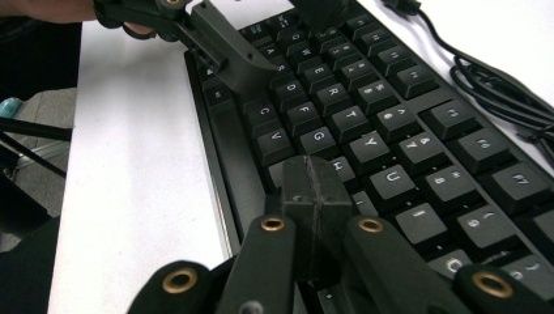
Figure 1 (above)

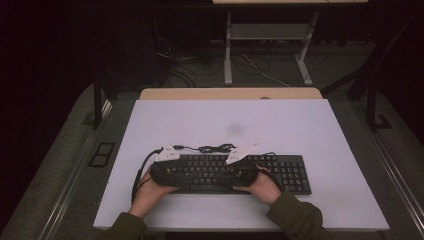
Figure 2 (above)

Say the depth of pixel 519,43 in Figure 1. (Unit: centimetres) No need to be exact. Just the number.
17

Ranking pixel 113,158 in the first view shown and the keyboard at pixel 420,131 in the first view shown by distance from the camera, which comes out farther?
pixel 113,158 in the first view shown

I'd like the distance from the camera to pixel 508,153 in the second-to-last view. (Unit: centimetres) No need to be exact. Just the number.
11

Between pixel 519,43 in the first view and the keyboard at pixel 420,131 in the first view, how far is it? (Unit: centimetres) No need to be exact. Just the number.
11

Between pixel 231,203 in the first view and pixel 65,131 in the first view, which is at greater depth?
pixel 65,131 in the first view

